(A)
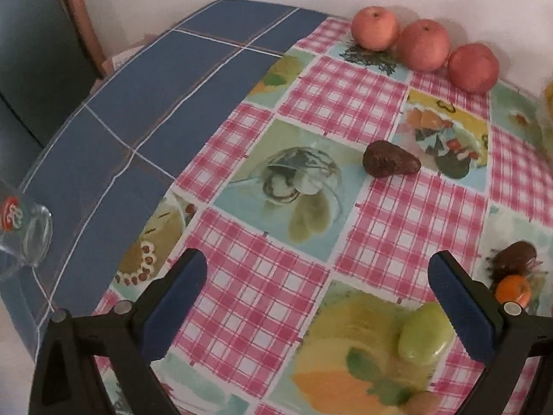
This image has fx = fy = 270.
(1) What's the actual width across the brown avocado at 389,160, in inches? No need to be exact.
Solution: 1
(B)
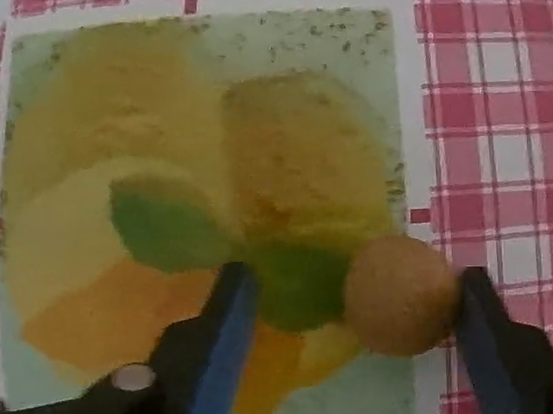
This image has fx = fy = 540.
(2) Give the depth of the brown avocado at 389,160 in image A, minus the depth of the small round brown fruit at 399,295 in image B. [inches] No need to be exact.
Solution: 5
